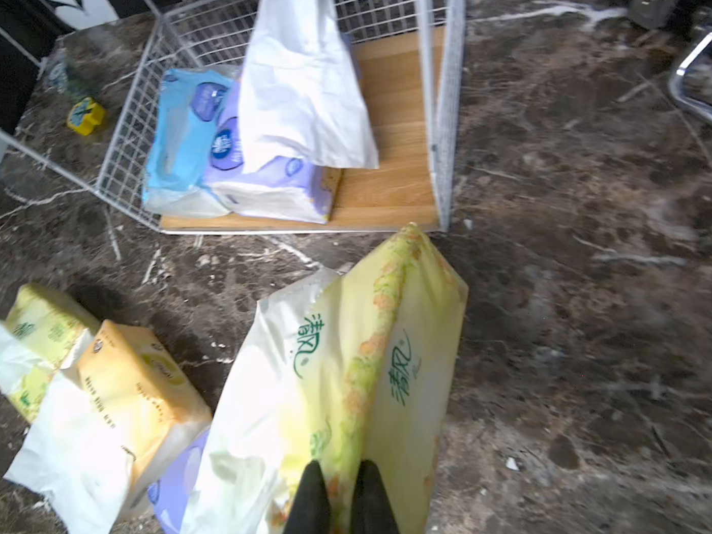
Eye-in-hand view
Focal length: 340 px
From the viewpoint of this photo, the spot at pixel [628, 186] is 25.0 centimeters away.
distance from the spot at pixel [26, 271] to the spot at pixel [628, 186] is roughly 65.5 centimeters
The spot at pixel [544, 26] sits 31.0 centimeters from the camera.
The distance from the camera to the spot at pixel [93, 385] comes out to 25.9 centimeters.
